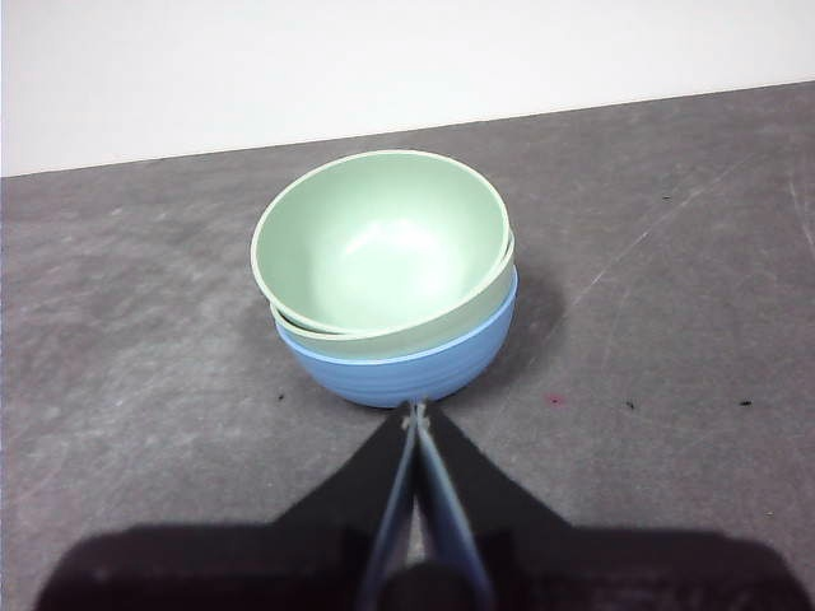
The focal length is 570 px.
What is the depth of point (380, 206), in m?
0.35
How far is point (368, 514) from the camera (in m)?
0.08
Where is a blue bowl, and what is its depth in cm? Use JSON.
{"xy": [428, 374], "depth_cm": 27.7}
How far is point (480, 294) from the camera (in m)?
0.27
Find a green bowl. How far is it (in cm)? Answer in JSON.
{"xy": [383, 241], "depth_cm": 35.9}
